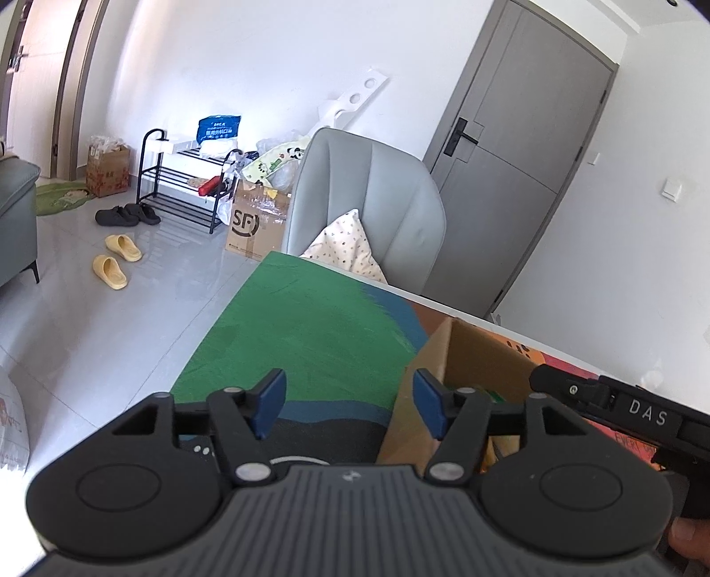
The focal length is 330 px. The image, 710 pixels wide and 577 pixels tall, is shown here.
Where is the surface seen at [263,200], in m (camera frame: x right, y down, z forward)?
(-0.439, -0.487, 1.588)

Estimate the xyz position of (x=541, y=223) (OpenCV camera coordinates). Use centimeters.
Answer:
(120.5, -46.7, 179.6)

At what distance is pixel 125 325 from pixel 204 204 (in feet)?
3.220

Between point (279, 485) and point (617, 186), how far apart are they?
1.853 meters

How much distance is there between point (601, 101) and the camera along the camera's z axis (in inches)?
51.60

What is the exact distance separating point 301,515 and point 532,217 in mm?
2153

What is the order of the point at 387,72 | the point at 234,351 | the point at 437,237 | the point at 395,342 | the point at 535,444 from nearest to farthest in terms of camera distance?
the point at 535,444 < the point at 234,351 < the point at 395,342 < the point at 437,237 < the point at 387,72

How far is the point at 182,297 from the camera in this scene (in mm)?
1380

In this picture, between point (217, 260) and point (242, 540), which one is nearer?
point (242, 540)

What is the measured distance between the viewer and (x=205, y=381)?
0.260m

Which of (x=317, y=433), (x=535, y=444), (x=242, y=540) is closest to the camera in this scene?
(x=242, y=540)

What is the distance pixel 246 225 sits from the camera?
1678 millimetres

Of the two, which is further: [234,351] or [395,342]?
[395,342]

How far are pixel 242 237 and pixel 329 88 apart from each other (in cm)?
95.8

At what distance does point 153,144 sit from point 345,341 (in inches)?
76.08

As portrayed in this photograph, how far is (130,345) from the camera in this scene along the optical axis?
106.4cm

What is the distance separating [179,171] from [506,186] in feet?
6.643

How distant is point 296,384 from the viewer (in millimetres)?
298

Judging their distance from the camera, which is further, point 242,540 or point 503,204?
point 503,204

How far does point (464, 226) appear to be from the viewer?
1885mm

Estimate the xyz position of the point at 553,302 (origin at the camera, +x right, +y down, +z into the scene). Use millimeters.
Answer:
(1080, 28, 1519)

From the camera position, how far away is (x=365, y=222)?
896 mm

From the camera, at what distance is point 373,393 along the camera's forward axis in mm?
324
